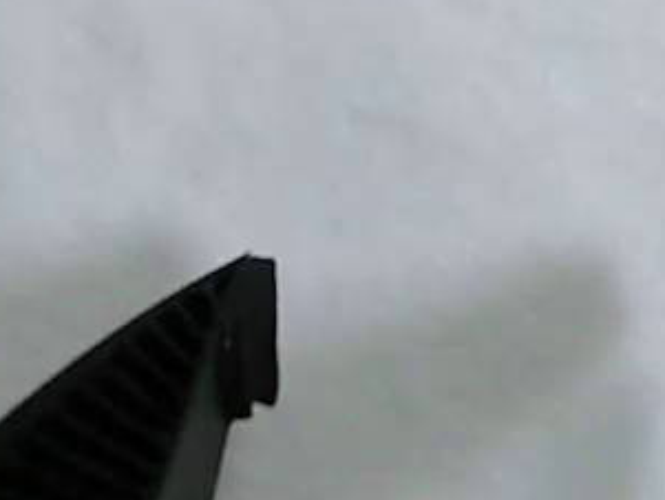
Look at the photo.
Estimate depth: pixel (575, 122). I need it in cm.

14.2 centimetres

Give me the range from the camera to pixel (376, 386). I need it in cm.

14.4 centimetres

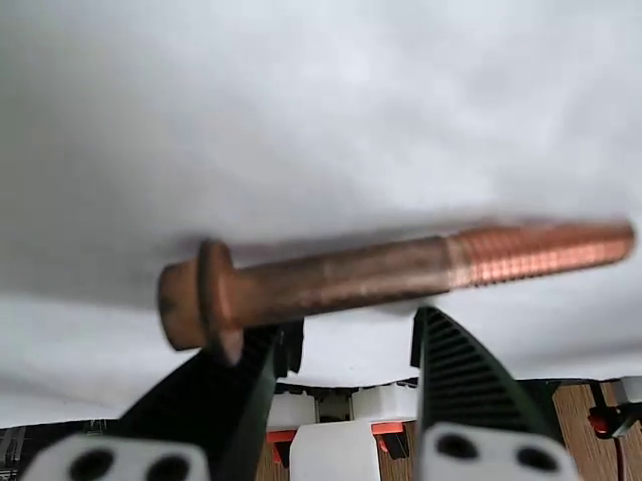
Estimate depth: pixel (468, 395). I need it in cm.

9.0 centimetres

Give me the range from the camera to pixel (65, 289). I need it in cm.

10.2 centimetres

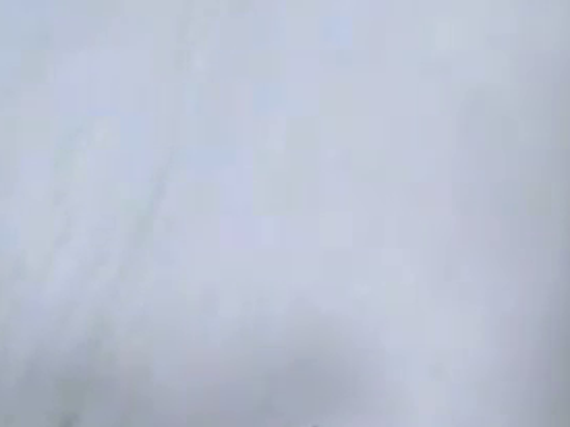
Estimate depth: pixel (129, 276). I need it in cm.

20.8 centimetres

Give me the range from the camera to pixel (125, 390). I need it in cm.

19.5 centimetres

